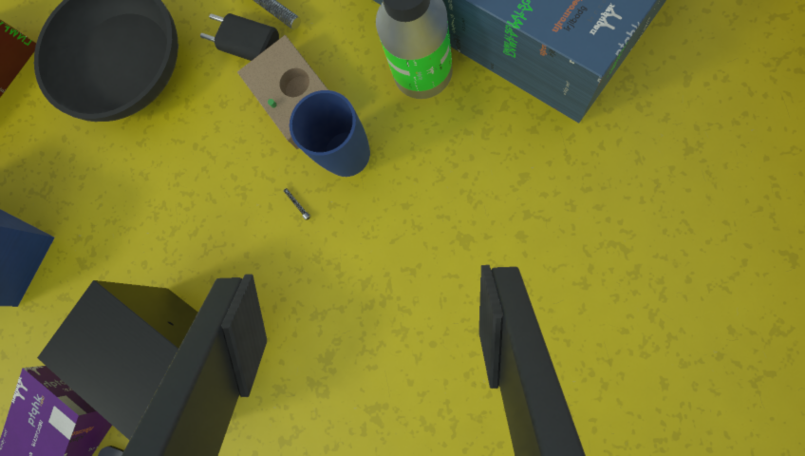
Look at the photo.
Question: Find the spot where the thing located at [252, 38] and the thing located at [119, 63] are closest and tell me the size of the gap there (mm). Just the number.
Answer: 18

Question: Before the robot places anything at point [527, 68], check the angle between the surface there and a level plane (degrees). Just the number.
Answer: 90

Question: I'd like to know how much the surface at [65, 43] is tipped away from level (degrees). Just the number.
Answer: 51

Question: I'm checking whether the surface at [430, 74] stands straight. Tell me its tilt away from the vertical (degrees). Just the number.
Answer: 0

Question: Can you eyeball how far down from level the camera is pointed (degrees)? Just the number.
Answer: 77

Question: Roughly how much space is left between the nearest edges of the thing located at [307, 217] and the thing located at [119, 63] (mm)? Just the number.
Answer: 135

